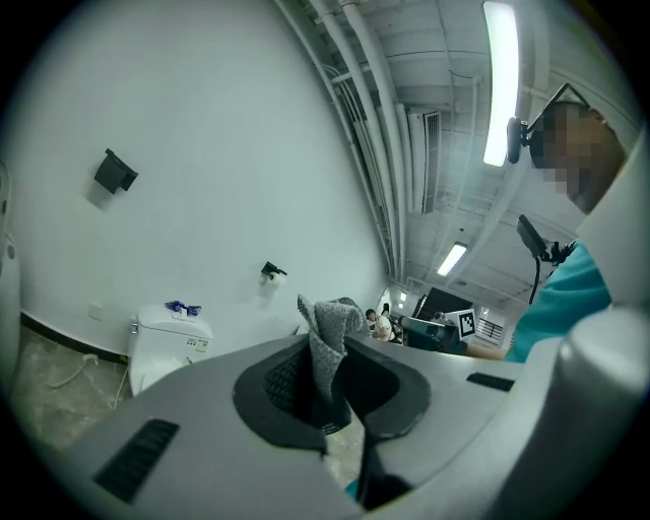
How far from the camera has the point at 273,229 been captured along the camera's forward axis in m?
1.104

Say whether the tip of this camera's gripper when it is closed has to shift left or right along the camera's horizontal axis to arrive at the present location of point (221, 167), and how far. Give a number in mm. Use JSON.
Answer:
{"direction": "left", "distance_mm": 579}

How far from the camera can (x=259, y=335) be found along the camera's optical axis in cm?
129.8

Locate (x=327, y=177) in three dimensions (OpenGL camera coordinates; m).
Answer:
(0.031, 0.766, -1.352)

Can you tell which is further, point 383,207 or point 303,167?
point 383,207

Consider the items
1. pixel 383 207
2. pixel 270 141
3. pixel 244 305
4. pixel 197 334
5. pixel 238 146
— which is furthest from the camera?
pixel 383 207

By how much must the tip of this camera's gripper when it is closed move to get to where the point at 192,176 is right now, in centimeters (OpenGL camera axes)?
(-68.8, 47.7, -48.0)

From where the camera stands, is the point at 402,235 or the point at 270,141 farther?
the point at 402,235

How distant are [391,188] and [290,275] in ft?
5.028

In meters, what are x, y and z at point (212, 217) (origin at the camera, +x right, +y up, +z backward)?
(-0.637, 0.230, -0.751)

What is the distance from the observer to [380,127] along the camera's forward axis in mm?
1098

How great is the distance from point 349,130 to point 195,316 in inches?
73.87

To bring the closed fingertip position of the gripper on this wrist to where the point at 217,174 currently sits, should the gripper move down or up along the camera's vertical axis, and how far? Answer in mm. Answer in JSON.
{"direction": "up", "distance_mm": 519}

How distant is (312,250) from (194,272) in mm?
1022

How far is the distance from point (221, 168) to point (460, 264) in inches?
141.76

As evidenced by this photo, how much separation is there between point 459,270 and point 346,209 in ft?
8.828

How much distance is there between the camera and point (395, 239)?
2.573 metres

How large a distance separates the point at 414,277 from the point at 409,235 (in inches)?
68.81

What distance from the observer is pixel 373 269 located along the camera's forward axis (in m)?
3.108

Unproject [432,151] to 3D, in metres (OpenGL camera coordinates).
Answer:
(1.016, 1.003, -1.096)

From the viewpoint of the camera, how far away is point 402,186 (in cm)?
153.0

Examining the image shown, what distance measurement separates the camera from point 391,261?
3503 millimetres

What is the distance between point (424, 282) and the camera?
377.7cm

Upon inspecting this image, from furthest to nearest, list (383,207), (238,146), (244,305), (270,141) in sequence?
(383,207) → (244,305) → (270,141) → (238,146)

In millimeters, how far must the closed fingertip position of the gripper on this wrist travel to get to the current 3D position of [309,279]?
1534

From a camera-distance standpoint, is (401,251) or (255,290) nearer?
(255,290)

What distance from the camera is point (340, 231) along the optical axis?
1.793m
